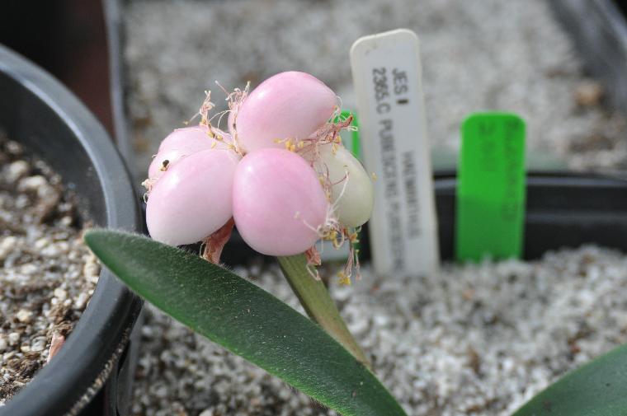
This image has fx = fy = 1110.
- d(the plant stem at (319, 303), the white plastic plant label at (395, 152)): 6 cm
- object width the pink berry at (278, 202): 2 cm
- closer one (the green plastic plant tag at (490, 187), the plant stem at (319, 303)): the plant stem
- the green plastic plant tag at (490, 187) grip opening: 2 cm
